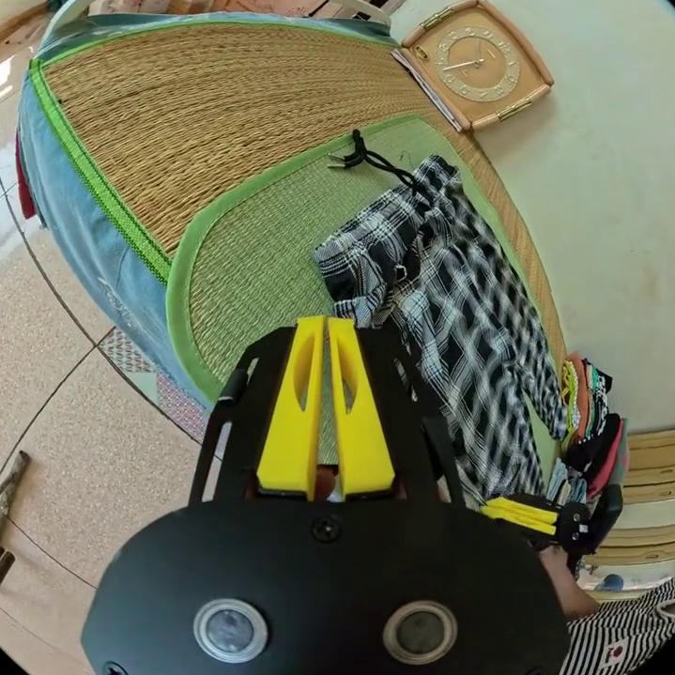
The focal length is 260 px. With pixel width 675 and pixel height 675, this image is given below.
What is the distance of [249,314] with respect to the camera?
0.182 meters

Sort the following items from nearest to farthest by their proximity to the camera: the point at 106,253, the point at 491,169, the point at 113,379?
the point at 106,253 → the point at 113,379 → the point at 491,169

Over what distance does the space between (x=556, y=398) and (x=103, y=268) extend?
1.163 m

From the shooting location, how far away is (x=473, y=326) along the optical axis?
37.0 centimetres

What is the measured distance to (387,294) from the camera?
25.2 cm

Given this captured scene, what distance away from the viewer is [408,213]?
11.19 inches

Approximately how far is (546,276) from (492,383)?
818mm

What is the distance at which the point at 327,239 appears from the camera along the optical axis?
0.732 feet

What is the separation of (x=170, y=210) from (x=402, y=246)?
0.219 meters

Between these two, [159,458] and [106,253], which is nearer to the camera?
[106,253]

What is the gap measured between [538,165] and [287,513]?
106.5 centimetres

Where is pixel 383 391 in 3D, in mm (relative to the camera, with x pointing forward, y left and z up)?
(86, -15, -18)

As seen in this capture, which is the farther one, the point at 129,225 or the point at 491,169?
the point at 491,169

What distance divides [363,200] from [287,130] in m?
0.116

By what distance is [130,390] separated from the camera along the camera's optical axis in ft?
1.653

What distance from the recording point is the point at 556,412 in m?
0.750

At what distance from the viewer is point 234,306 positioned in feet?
0.578

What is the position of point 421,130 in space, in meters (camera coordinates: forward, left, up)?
(0.428, -0.177, 0.422)

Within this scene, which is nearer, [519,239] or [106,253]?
[106,253]

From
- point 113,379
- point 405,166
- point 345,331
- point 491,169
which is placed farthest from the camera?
point 491,169

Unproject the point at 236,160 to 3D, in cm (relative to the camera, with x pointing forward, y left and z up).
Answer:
(19.1, 8.8, 15.6)

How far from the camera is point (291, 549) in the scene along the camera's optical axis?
44 millimetres

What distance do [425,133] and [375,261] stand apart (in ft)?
1.421
